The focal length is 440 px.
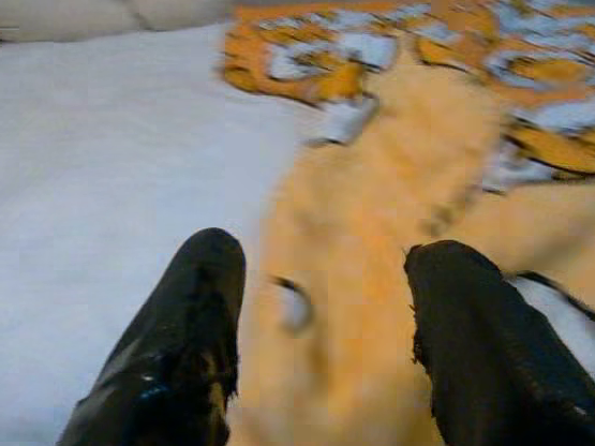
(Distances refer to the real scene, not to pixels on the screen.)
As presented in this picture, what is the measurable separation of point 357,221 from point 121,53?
0.837m

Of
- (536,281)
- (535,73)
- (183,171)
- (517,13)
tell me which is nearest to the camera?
(536,281)

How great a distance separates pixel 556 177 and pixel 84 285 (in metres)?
0.387

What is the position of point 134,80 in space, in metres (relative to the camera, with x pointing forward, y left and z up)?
(0.811, 0.307, 0.266)

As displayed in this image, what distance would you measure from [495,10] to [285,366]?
43.28 inches

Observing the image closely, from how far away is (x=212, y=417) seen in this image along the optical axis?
70mm

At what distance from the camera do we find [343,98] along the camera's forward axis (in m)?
0.503

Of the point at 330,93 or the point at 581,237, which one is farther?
the point at 330,93

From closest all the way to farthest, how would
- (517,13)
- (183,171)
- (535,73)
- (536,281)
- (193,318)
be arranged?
(193,318), (536,281), (183,171), (535,73), (517,13)

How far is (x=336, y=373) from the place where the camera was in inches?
10.36

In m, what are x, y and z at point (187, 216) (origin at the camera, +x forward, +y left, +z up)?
(0.433, 0.110, 0.007)

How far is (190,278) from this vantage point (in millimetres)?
78

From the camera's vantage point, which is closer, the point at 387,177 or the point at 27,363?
the point at 27,363

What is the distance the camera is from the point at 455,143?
0.399m

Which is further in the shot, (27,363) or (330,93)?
(330,93)

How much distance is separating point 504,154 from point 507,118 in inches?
2.18

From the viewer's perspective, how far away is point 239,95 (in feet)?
2.311

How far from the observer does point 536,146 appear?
0.361m

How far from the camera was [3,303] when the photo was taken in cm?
35.2

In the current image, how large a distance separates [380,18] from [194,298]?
1146mm

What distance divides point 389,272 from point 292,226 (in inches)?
3.60

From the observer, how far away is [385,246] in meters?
0.340

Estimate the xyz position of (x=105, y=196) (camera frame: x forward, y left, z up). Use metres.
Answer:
(0.472, 0.209, 0.028)
